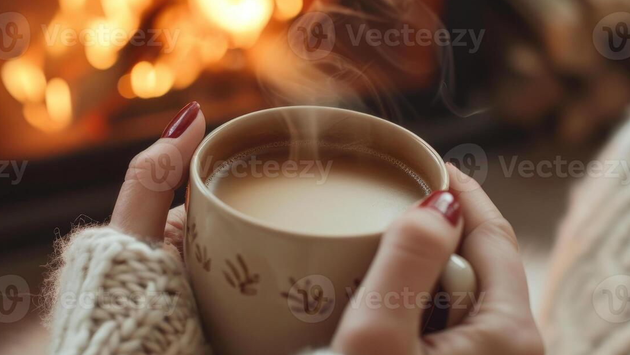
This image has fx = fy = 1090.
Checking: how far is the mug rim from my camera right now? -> 14.2 inches
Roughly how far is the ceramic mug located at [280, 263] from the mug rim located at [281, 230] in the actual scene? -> 0.5 inches
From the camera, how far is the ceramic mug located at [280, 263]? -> 14.4 inches
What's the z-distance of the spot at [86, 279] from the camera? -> 15.7 inches
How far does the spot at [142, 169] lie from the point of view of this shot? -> 16.7 inches
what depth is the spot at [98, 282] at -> 15.5 inches
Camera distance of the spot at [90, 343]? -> 15.2 inches
